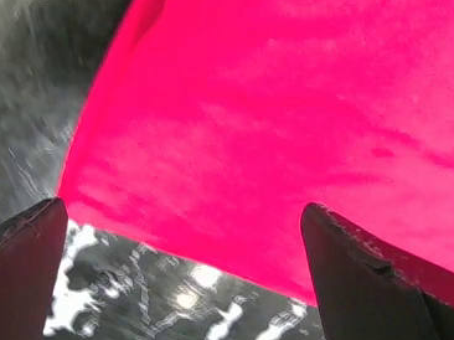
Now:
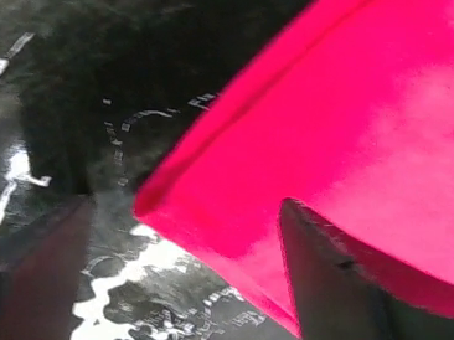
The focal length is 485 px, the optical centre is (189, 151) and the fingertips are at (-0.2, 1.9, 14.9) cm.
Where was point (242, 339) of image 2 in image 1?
[170, 278]
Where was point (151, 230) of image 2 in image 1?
[73, 221]
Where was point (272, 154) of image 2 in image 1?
[125, 150]
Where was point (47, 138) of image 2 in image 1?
out of view
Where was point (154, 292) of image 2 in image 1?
[94, 262]
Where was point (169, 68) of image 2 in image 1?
[40, 122]
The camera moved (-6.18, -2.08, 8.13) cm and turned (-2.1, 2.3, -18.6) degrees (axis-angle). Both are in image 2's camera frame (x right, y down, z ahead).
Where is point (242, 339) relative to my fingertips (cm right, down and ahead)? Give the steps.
Same point in image 1: (170, 278)
Lens distortion: small
Without the rotation = (170, 278) rotated by (2.1, -2.3, 18.6) degrees = (115, 244)
Parallax in x = 115 - 242 = -127 px
Pixels from centre = 115 - 189 = -74 px
Depth = (focal length · move right - pixels from centre · move ahead) / parallax = (485 · (-6.18) - (-74) · 8.13) / (-127) = (-2997.3 - (-601.62)) / (-127) = -2395.68 / (-127) = 18.9 cm
Right of the camera = (x - centre x) · depth / focal length = (242 - 189) · 18.9 / 485 = 2.1 cm
Down from the camera = (y - centre y) · depth / focal length = (339 - 151) · 18.9 / 485 = 7.3 cm
Offset = (right, down, depth) - fingertips = (2.1, 7.3, 18.9) - (-0.2, 1.9, 14.9) = (2.3, 5.4, 4.0) cm
Between the fingers? no
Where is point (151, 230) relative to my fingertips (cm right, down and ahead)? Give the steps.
Same point in image 1: (73, 221)
Lens distortion: small
Without the rotation = (73, 221) rotated by (2.1, -2.3, 18.6) degrees = (39, 160)
Parallax in x = 39 - 151 = -112 px
Pixels from centre = 39 - 189 = -150 px
Depth = (focal length · move right - pixels from centre · move ahead) / parallax = (485 · (-6.18) - (-150) · 8.13) / (-112) = (-2997.3 - (-1219.5)) / (-112) = -1777.8 / (-112) = 15.9 cm
Right of the camera = (x - centre x) · depth / focal length = (151 - 189) · 15.9 / 485 = -1.2 cm
Down from the camera = (y - centre y) · depth / focal length = (230 - 151) · 15.9 / 485 = 2.6 cm
Offset = (right, down, depth) - fingertips = (-1.2, 2.6, 15.9) - (-0.2, 1.9, 14.9) = (-1.0, 0.7, 1.0) cm
Between the fingers? maybe
